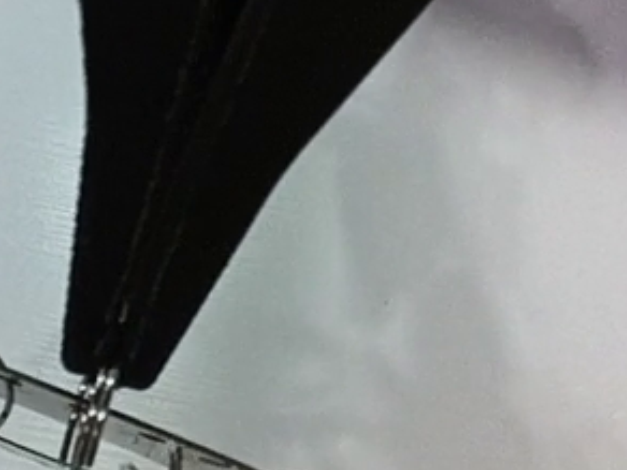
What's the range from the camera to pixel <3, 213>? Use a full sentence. The distance from the camera to pixel <3, 213> is 32.6 cm.
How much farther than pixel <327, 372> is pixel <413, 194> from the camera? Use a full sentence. The depth of pixel <413, 194> exceeds that of pixel <327, 372> by 6.0 cm.
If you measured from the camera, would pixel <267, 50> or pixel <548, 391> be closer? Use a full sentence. Of pixel <548, 391> and pixel <267, 50>, the one nearer the lens is pixel <267, 50>.
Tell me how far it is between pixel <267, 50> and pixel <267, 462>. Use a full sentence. From pixel <267, 50> to pixel <267, 462> it is 30.4 cm.
